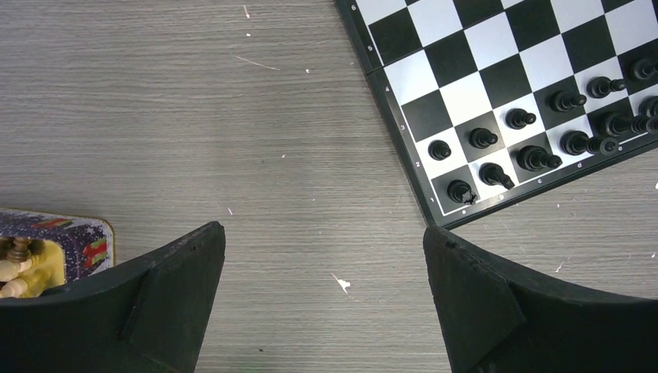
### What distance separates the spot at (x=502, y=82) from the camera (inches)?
9.9

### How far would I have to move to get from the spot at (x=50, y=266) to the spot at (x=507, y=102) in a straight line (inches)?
17.2

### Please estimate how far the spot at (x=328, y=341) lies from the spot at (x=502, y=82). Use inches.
10.6

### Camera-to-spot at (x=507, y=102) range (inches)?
10.0

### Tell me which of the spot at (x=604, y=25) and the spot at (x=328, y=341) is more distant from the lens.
spot at (x=328, y=341)

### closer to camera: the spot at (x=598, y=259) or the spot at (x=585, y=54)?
spot at (x=585, y=54)

